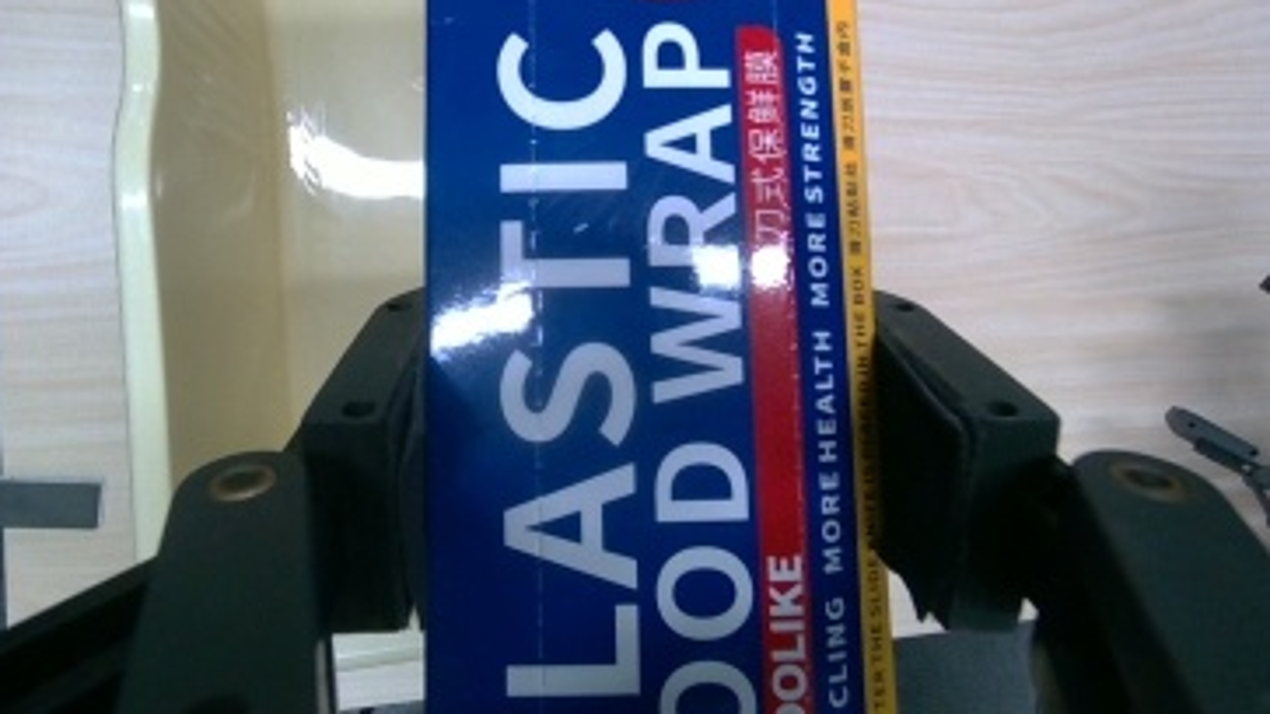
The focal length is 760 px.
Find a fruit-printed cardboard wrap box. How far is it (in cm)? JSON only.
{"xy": [655, 579], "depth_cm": 8.1}
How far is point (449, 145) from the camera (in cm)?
8.5
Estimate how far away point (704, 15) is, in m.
0.09
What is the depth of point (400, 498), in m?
0.07
